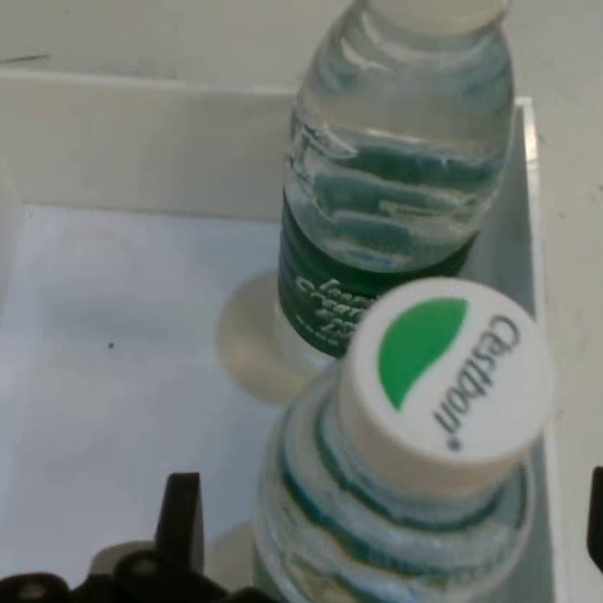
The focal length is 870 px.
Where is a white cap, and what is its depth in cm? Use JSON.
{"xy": [443, 395], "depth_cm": 13.3}
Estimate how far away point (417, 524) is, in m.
0.156
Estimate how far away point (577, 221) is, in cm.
36.9
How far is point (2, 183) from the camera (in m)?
0.346
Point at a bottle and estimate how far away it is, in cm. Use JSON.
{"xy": [393, 515], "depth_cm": 15.5}
